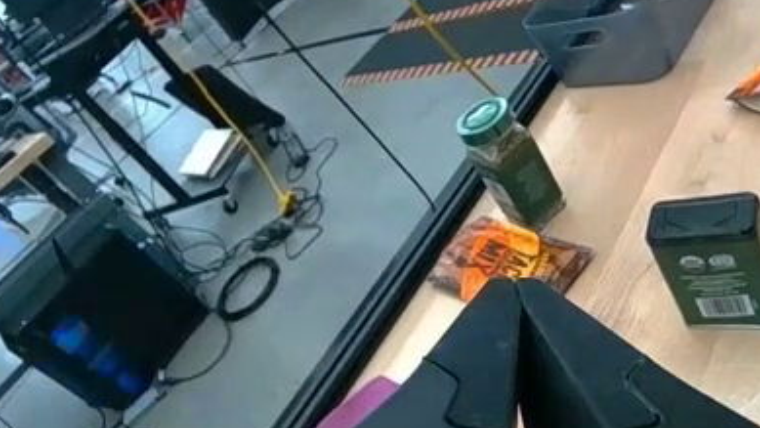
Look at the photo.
(1) If an object sitting exactly at the photo's centre swapped places with the green-lidded jar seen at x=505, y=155, which way would that object move, left or right?
Solution: Right.
(2) If I add a logo on one half, which half makes it overlap the green-lidded jar, right or left?
Solution: Right.
